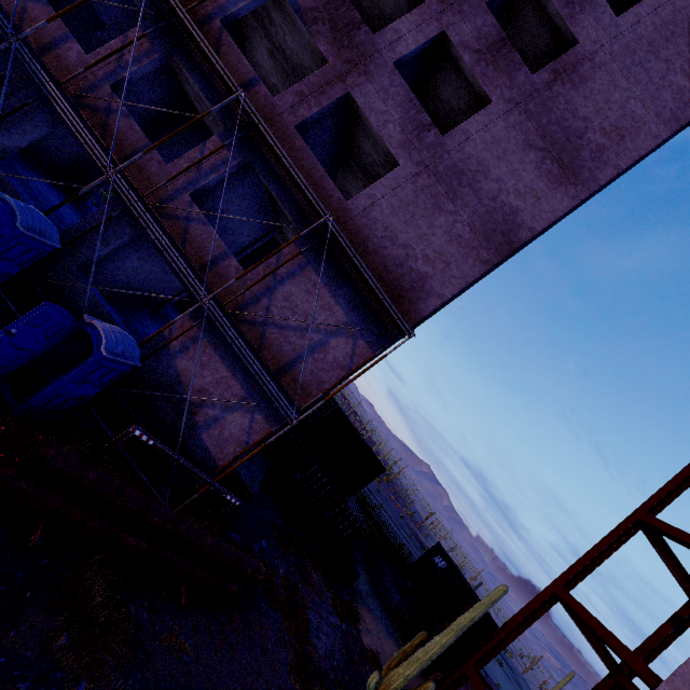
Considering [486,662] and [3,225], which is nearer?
[3,225]

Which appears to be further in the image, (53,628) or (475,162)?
(475,162)

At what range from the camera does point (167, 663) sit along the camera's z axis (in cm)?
663

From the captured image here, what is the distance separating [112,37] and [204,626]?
66.8 ft

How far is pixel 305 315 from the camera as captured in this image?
11039 millimetres

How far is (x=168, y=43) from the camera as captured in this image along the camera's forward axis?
10742 mm

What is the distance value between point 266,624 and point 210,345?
27.1 ft

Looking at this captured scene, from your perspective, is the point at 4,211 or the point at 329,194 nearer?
the point at 4,211

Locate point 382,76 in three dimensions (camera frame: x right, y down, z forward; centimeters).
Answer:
(123, -891, 1142)

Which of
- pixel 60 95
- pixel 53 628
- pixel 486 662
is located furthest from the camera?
pixel 486 662

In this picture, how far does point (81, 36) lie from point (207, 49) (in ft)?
25.9

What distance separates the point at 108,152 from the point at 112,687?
491 inches

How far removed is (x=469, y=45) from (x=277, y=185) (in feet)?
27.0

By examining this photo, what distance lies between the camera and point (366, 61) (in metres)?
11.4

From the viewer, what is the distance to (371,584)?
21156 mm

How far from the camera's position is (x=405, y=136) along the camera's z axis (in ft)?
37.7

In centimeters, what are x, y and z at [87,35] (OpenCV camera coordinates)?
(-975, -1176, 1309)

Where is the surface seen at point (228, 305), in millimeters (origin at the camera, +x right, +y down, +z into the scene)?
(-3661, -1232, 10797)

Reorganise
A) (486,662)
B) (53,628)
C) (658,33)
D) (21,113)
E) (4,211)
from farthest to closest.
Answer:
(658,33) → (486,662) → (21,113) → (4,211) → (53,628)

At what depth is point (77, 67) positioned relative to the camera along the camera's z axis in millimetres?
10453

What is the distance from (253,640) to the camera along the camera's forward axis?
30.1 ft

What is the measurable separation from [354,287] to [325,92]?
6.42m

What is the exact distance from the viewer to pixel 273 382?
9734 mm
